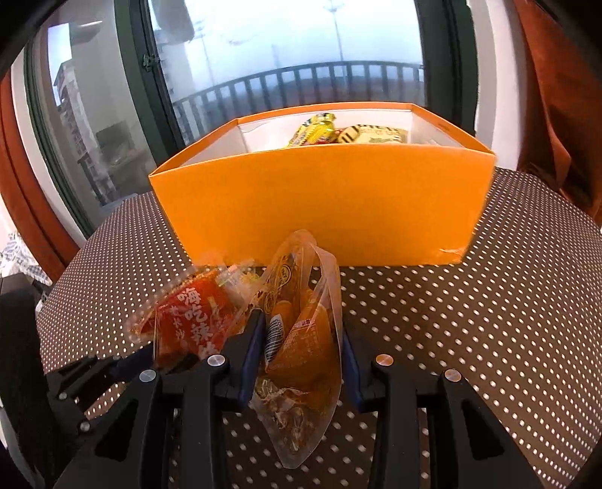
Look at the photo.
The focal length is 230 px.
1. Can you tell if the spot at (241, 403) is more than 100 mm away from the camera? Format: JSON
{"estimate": false}
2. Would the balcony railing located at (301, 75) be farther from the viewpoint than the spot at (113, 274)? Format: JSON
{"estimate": true}
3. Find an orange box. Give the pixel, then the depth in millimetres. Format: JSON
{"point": [324, 203], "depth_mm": 163}
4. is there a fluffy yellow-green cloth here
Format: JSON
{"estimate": false}
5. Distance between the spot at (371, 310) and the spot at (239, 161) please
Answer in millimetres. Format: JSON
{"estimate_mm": 149}
